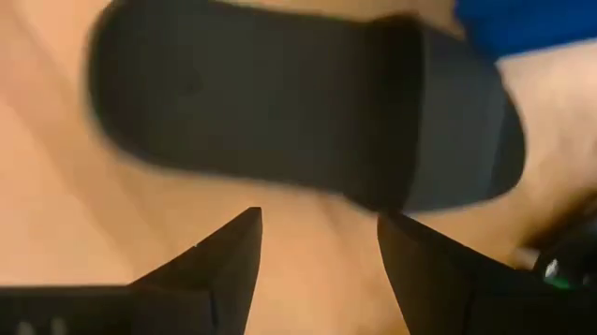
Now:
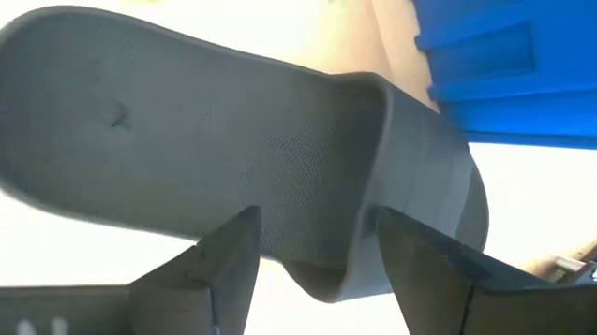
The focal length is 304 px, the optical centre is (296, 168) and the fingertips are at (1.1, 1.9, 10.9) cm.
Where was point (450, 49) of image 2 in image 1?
out of view
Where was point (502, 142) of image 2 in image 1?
[532, 50]
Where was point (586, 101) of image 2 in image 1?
out of view
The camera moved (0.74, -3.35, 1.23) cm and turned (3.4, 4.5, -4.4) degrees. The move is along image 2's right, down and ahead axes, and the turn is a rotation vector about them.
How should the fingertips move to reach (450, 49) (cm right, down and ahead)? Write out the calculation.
Match in image 1: out of view, so can't triangulate
Estimated depth ≈ 16.6 cm
Right of the camera = (x − centre x) × depth ÷ focal length = (450 − 296) × 16.6 ÷ 304 = 8.4 cm
Down from the camera = (y − centre y) × depth ÷ focal length = (49 − 168) × 16.6 ÷ 304 = -6.5 cm
From the fingertips = (right, down, depth) − fingertips = (8.4, -6.5, 16.6) − (1.1, 1.9, 10.9) = (7.3, -8.4, 5.7) cm
Between the fingers? no
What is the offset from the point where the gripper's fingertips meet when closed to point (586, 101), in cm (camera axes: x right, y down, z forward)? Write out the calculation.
Match in image 1: out of view, so can't triangulate
Estimated depth ≈ 12.1 cm
Right of the camera ≈ 11.7 cm
Down from the camera ≈ -2.7 cm
From the fingertips = (right, down, depth) − fingertips = (11.7, -2.7, 12.1) − (1.1, 1.9, 10.9) = (10.6, -4.6, 1.2) cm
Between the fingers? no
